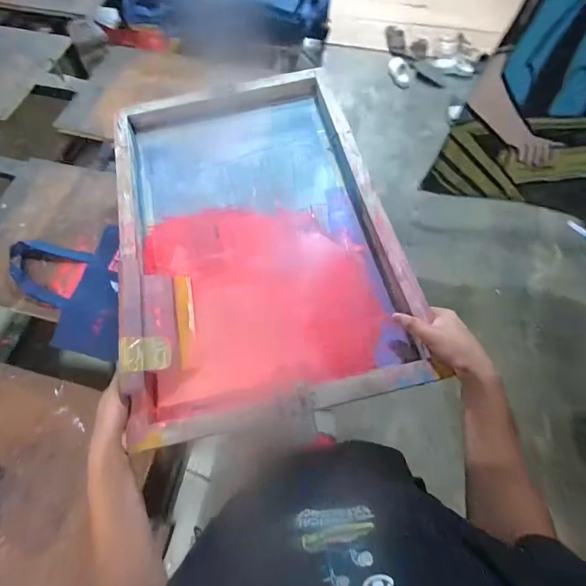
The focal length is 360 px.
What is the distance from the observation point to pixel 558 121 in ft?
4.38

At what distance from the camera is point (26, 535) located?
588 millimetres

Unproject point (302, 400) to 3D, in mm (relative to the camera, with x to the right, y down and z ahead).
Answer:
(12, 142, 491)

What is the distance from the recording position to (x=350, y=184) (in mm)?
666

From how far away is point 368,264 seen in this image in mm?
599

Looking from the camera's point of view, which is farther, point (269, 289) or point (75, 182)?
point (75, 182)

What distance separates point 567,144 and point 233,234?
1.40 m

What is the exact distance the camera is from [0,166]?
1.06 meters

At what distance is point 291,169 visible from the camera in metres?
0.69

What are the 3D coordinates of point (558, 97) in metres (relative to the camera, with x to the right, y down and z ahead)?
(0.933, -0.692, 1.292)

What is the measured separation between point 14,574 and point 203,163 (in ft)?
2.58

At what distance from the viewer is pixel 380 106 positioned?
2.32 metres

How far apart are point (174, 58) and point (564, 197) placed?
5.242ft

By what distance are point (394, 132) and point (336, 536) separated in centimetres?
244.9

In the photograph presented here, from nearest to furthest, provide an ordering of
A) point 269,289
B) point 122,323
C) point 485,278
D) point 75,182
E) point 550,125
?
point 122,323
point 269,289
point 75,182
point 550,125
point 485,278

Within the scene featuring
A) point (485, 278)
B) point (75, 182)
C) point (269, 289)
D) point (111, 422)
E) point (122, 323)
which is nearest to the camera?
point (111, 422)

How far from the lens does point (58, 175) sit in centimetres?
88.2

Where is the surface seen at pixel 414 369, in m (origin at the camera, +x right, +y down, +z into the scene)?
(0.167, 0.104, 0.515)

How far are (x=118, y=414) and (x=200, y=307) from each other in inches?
7.74

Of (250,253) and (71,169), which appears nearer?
(250,253)

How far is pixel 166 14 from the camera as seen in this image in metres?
1.27

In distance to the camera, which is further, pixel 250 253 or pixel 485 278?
pixel 485 278

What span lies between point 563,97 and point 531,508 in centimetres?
143.3
